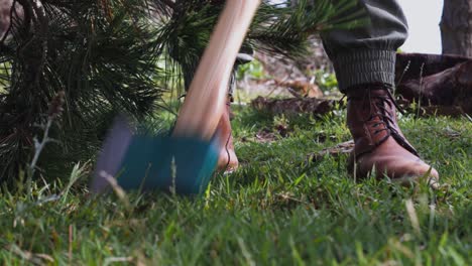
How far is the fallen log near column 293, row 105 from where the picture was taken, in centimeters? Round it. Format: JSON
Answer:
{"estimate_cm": 326}
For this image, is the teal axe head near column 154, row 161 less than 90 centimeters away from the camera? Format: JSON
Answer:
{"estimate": false}
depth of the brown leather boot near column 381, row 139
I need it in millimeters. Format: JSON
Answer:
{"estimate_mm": 1642}
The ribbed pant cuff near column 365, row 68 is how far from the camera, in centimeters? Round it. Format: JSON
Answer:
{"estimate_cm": 164}
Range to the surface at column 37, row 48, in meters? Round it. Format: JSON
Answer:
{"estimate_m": 1.56}
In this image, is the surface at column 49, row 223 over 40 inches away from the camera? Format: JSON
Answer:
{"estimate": true}
